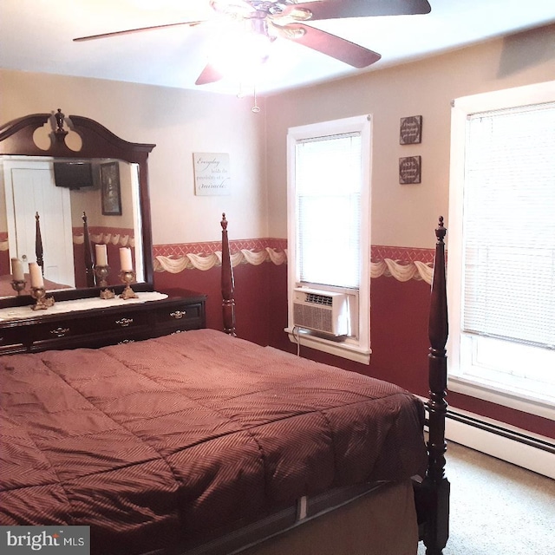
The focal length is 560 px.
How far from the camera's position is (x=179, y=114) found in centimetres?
421

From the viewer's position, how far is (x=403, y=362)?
379 centimetres

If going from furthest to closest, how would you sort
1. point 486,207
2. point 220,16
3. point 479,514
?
point 486,207 → point 479,514 → point 220,16

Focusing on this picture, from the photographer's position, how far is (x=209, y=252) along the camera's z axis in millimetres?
4453

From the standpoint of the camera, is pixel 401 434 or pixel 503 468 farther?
pixel 503 468

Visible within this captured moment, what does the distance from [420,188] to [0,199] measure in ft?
8.62

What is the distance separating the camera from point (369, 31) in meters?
2.89

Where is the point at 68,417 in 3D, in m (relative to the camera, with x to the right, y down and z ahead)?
(-0.75, 0.50, 2.00)

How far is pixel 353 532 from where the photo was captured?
2.07 meters

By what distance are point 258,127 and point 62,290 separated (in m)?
2.08

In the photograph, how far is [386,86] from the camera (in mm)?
3701

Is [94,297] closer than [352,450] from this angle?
No

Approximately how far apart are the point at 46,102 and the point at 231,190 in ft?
4.98

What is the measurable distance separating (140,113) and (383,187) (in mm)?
1818

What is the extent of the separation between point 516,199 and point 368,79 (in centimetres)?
137

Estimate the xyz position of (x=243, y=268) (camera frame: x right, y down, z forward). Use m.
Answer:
(-0.29, -0.08, 4.68)

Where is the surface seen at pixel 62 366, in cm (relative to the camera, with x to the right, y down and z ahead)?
(-101, 42, 262)

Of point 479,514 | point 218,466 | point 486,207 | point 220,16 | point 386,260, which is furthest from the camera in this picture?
point 386,260

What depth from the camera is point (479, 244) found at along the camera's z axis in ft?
10.8

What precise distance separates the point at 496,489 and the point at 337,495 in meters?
1.33

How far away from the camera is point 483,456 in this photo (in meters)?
3.29

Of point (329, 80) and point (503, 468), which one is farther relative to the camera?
point (329, 80)

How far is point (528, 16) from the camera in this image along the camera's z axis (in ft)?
8.78
